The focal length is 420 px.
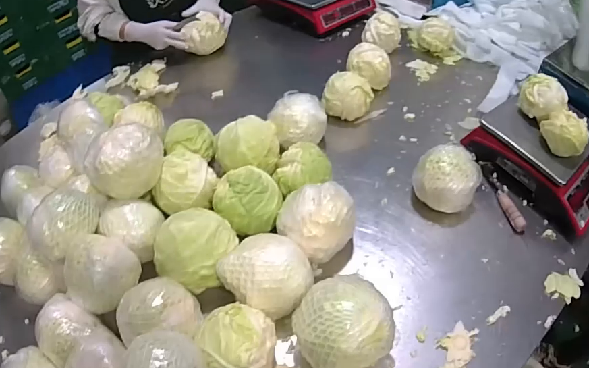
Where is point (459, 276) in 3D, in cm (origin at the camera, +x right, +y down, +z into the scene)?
(29.2, 15.5, 67.7)

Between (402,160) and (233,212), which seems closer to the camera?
(233,212)

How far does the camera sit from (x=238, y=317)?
20.79 inches

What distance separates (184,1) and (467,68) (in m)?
0.888

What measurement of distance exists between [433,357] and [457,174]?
1.035 feet

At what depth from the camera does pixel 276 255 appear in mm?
586

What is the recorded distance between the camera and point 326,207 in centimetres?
63.0

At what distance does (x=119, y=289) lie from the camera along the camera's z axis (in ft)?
1.883

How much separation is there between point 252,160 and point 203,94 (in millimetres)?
572

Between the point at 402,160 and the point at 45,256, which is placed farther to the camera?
the point at 402,160

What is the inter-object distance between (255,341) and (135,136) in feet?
1.247

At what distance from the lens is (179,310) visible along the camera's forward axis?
55.4 cm

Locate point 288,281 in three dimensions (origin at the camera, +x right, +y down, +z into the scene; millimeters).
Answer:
(-9, 137, 577)

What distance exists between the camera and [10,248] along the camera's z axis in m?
0.669

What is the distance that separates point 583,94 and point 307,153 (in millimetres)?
747

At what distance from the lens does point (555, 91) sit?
72.9 centimetres

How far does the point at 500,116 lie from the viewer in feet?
2.660

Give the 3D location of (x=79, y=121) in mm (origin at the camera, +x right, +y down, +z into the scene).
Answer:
(-451, -148, 793)

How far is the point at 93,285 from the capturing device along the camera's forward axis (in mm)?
550

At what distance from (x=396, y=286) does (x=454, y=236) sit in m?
0.163
